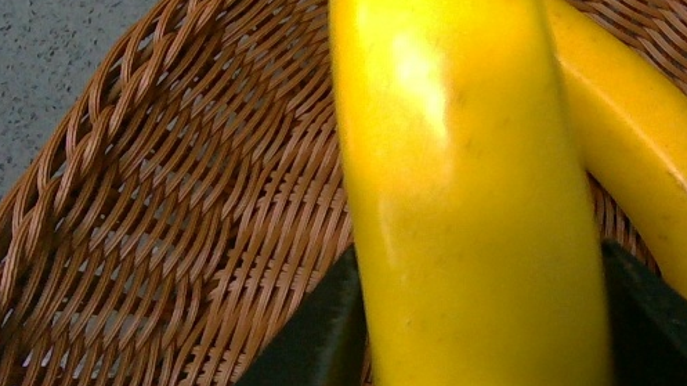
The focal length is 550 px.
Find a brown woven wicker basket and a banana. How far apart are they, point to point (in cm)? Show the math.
Brown woven wicker basket: at (163, 234), depth ≈ 18.4 cm
Banana: at (477, 237), depth ≈ 7.1 cm
Difference across the image ≈ 9.5 cm
Depth difference = 18.4 - 7.1 = 11.3 cm
Total distance = sqrt(difference across the image^2 + depth difference^2) = sqrt(9.5^2 + 11.3^2) = 14.8 cm
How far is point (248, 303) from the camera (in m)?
0.196
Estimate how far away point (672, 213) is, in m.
0.193
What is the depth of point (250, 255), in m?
0.202
